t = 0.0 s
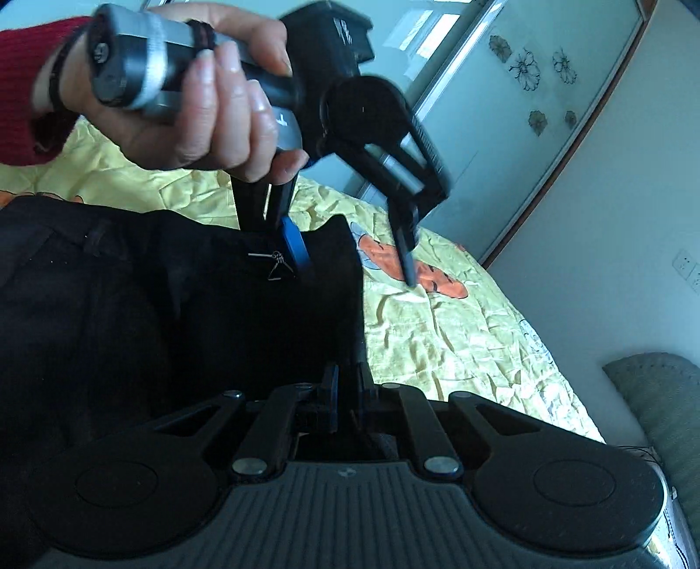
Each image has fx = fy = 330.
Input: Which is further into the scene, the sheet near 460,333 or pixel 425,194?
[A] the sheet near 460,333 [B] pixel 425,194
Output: A
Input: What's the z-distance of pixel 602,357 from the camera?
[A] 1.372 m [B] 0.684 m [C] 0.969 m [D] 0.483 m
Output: C
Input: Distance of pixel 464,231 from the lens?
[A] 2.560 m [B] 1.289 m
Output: B
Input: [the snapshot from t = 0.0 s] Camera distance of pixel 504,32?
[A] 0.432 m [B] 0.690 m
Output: B
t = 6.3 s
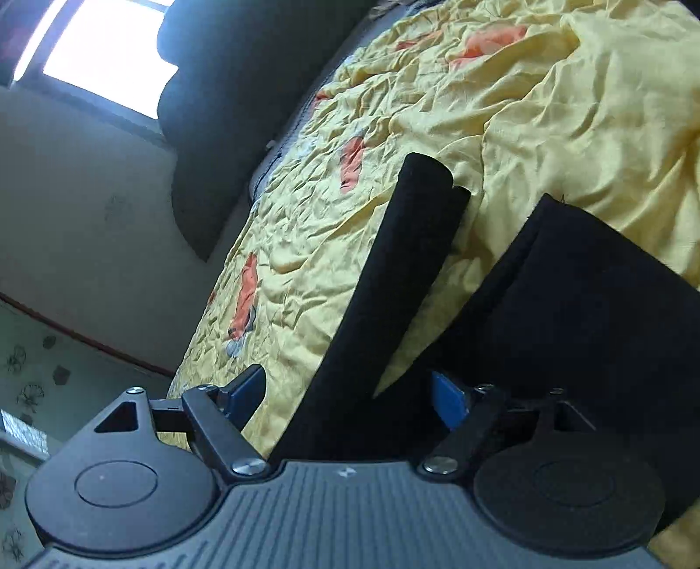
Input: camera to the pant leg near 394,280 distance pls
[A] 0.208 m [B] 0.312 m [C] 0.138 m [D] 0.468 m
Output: C
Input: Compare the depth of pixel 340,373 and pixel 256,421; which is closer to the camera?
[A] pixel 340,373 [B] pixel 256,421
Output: A
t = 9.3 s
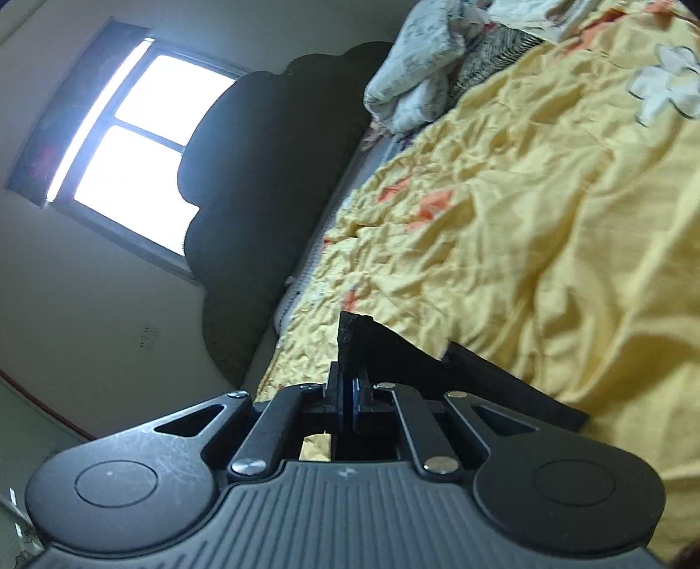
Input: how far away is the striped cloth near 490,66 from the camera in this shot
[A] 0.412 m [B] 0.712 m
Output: A
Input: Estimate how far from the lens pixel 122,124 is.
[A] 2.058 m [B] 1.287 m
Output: B
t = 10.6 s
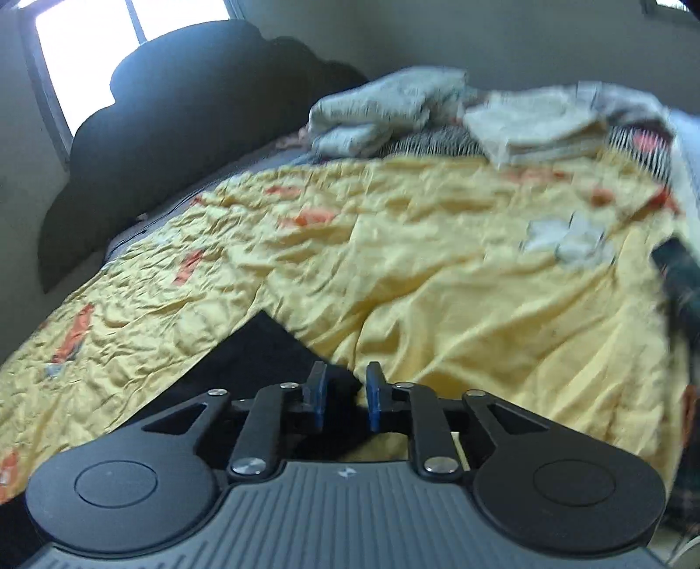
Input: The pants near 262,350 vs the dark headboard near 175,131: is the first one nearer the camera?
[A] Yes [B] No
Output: A
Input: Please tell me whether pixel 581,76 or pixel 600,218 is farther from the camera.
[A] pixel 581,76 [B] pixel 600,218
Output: A
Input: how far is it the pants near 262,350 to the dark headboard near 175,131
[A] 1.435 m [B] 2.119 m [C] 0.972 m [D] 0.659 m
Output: A
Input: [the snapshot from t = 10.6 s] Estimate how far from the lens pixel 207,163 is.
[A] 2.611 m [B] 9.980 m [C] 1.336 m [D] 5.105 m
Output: C
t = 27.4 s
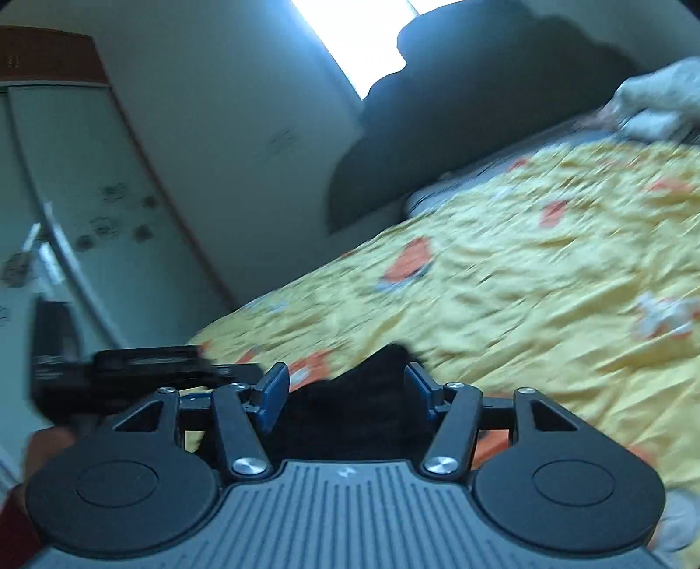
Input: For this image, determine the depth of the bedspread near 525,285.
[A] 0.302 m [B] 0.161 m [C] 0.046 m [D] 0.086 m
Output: A
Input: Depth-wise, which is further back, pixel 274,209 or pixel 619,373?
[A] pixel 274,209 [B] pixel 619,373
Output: A
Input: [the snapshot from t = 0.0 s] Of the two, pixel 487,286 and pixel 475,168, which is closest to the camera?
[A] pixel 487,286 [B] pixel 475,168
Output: A
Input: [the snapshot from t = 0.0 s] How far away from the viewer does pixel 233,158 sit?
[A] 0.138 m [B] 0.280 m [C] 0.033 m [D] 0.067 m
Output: A
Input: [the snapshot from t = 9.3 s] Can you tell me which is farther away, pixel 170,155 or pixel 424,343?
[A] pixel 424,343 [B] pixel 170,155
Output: B
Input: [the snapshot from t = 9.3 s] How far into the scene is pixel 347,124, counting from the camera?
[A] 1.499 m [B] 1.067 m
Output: A
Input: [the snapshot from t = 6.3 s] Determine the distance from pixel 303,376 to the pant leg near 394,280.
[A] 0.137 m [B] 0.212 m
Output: A
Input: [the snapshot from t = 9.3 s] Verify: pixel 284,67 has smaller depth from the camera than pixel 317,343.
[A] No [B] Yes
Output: A
